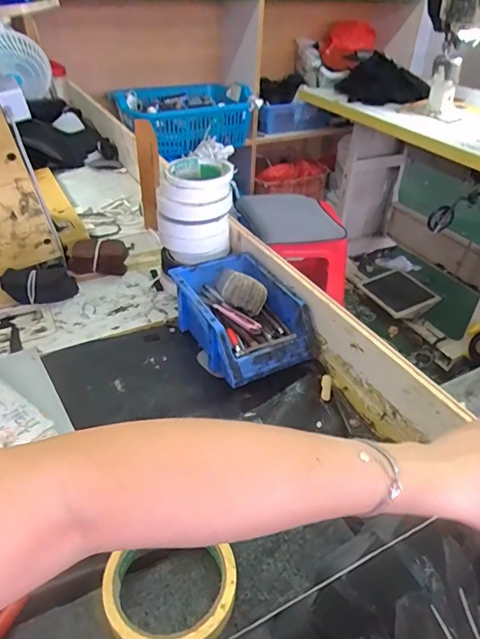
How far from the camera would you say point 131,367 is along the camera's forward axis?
56.1 centimetres

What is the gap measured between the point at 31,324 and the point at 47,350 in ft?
0.201

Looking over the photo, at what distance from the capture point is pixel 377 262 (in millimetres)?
2759

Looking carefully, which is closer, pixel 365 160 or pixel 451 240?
pixel 451 240

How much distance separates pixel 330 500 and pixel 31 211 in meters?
0.595

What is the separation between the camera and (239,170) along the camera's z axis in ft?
7.060

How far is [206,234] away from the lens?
2.111 ft

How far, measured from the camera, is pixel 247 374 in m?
0.509

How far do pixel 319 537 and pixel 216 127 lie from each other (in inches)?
76.41

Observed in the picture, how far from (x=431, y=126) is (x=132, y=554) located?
6.610ft

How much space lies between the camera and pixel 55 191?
40.31 inches

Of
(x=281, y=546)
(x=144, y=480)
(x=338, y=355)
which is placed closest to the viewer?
(x=144, y=480)

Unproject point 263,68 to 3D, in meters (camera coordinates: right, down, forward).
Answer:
(0.128, -1.352, 2.454)

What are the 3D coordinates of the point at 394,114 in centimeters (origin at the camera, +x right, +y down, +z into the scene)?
(67.2, -89.3, 197.7)

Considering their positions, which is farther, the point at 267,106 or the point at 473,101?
the point at 267,106

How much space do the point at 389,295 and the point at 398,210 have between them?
0.631 m

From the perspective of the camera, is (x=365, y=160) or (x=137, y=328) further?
(x=365, y=160)

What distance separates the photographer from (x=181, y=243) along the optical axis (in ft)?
2.110

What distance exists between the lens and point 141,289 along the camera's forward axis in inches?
27.61

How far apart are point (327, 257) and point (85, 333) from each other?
1.223 meters

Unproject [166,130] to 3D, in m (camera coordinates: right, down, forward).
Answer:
(-0.306, -0.793, 1.906)

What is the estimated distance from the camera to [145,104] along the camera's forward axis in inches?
86.48

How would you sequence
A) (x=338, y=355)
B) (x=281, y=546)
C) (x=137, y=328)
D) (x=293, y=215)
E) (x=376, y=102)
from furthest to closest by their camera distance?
(x=376, y=102)
(x=293, y=215)
(x=137, y=328)
(x=338, y=355)
(x=281, y=546)
